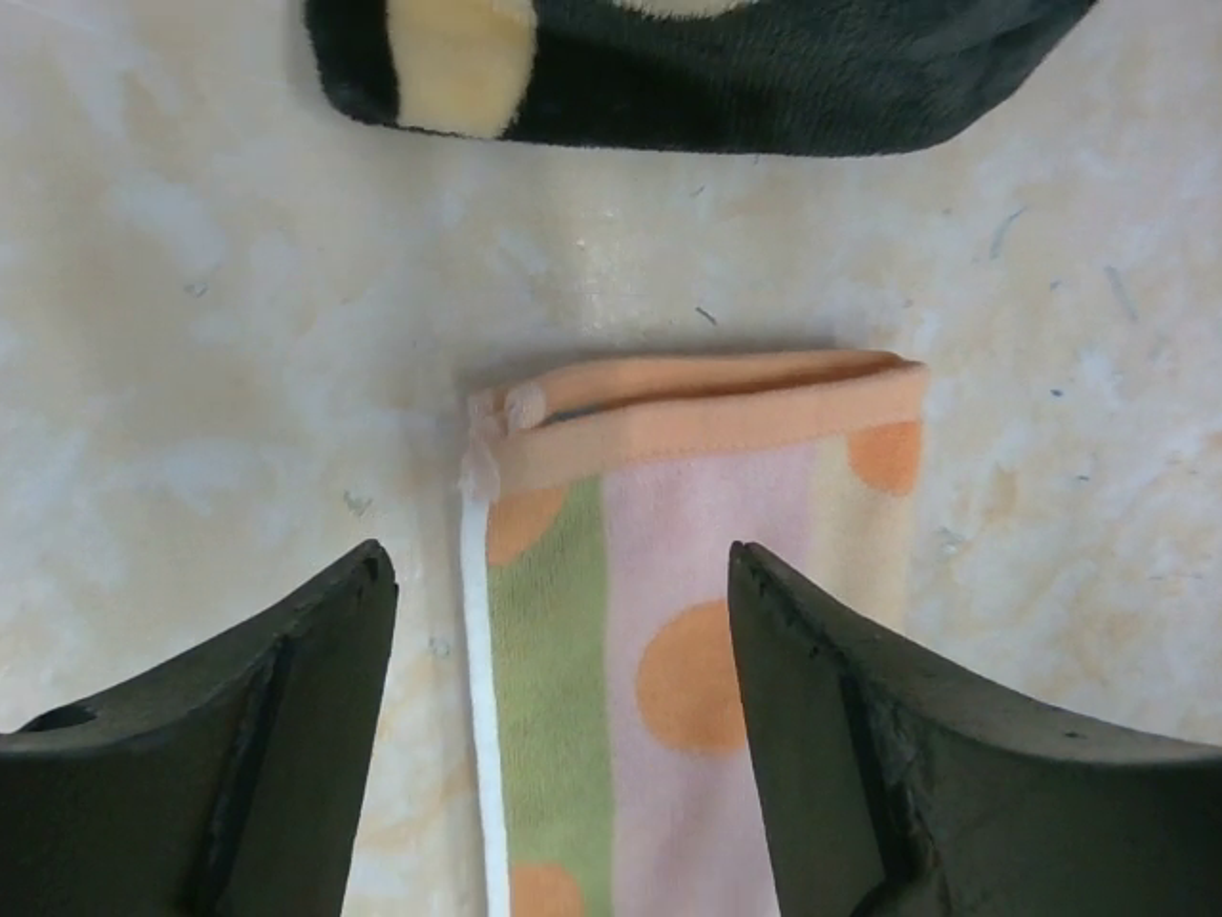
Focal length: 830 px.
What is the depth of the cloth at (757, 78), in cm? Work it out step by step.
Real size ≈ 15.8 cm
Edges: (319, 78), (1026, 78)
Apparent size = 1026 − 319 = 707 px
Distance = focal length × real size / apparent size = 830 × 15.8 / 707 = 18.5 cm
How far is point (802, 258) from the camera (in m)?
0.228
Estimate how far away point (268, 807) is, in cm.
8.5
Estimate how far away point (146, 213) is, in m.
0.178
